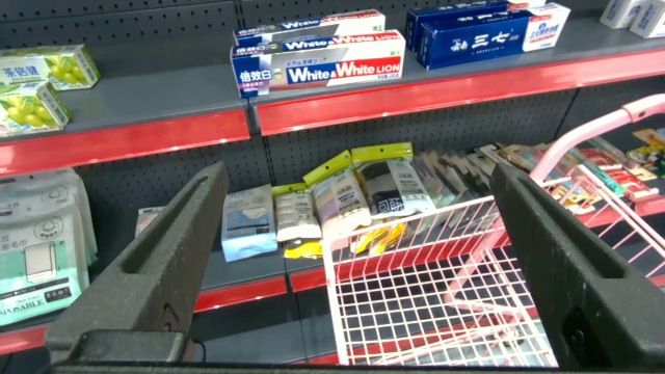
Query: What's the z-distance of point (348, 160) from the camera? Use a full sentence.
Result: Point (348, 160) appears at a camera distance of 0.878 metres.
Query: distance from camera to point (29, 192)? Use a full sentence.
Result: In this image, the depth of point (29, 192) is roughly 0.763 metres.
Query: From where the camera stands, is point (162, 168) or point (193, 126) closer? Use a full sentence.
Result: Between point (193, 126) and point (162, 168), the nearer to the camera turns out to be point (193, 126).
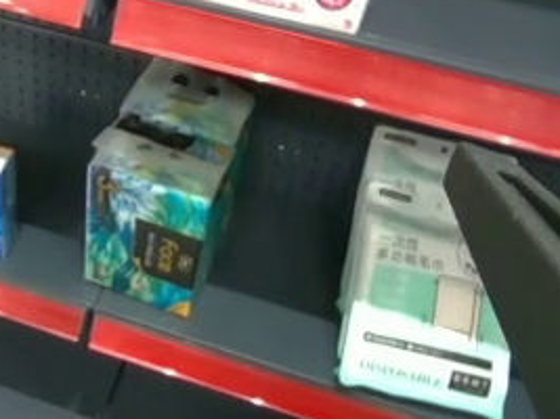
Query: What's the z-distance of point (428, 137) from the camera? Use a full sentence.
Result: Point (428, 137) appears at a camera distance of 0.925 metres.
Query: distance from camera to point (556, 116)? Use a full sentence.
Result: In this image, the depth of point (556, 116) is roughly 0.520 metres.
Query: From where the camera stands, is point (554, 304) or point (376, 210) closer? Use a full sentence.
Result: Between point (376, 210) and point (554, 304), the nearer to the camera turns out to be point (554, 304).
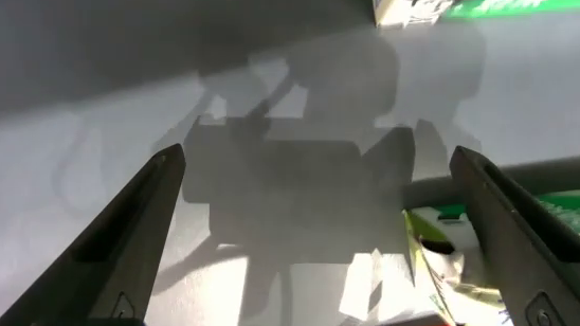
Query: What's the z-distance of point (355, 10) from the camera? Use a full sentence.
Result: Point (355, 10) appears at a camera distance of 0.161 metres.
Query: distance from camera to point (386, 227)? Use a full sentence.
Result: In this image, the depth of point (386, 227) is roughly 0.163 metres.
